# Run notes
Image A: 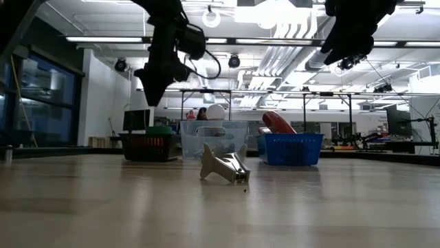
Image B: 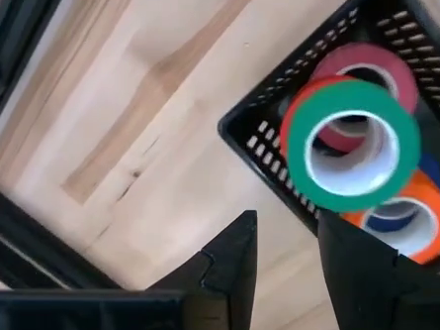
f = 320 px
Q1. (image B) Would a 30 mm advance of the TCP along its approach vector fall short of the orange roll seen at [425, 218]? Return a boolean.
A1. true

